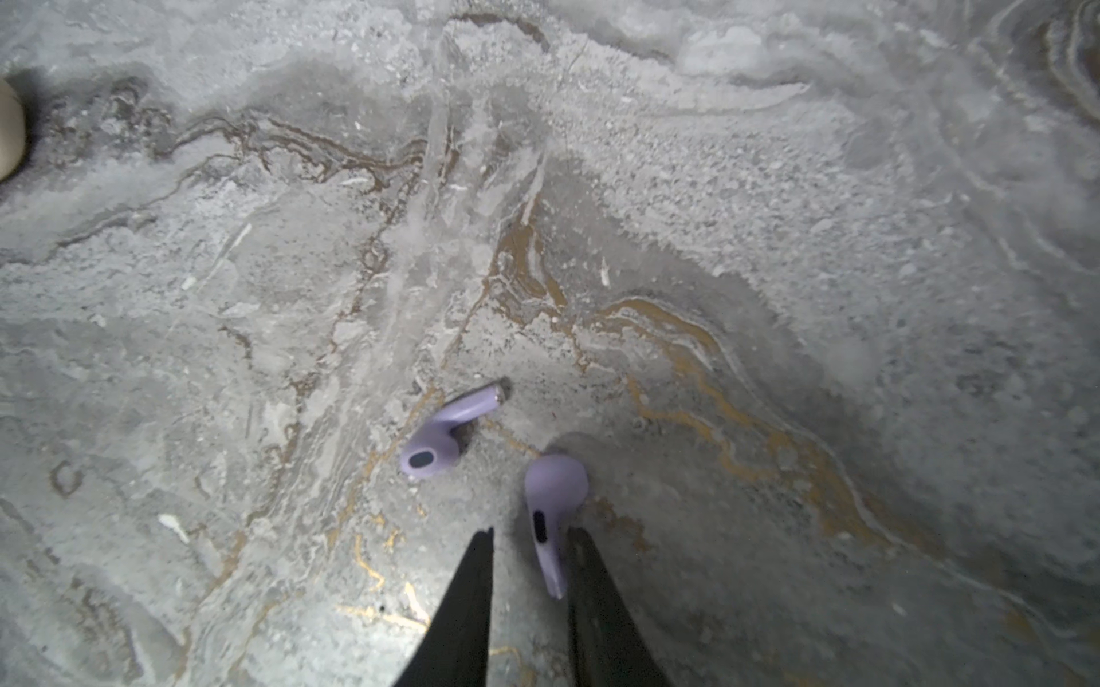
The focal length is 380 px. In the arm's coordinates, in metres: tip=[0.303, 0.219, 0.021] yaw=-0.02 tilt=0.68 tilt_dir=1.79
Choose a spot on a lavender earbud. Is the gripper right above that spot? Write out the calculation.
Lavender earbud: at (550, 505)
Spot straight below the gripper: (530, 543)
Gap right in the image ≈ 0.005 m
Gap up in the image ≈ 0.009 m
Image right, in the arm's axes = (cos(yaw), sin(yaw)) = (cos(-0.02), sin(-0.02)) = (1.000, -0.020)
Image up, in the arm's axes = (-sin(yaw), cos(yaw)) = (0.020, 1.000)
Move = gap right × image right + gap up × image up = 0.005 × (1.000, -0.020) + 0.009 × (0.020, 1.000) = (0.005, 0.009) m
New position = tip + move = (0.303, 0.219) + (0.005, 0.009) = (0.308, 0.228) m
Length of the move = √(0.005² + 0.009²) = 0.010 m
Lined up (within 0.02 m)? 0.010 < 0.02, so yes
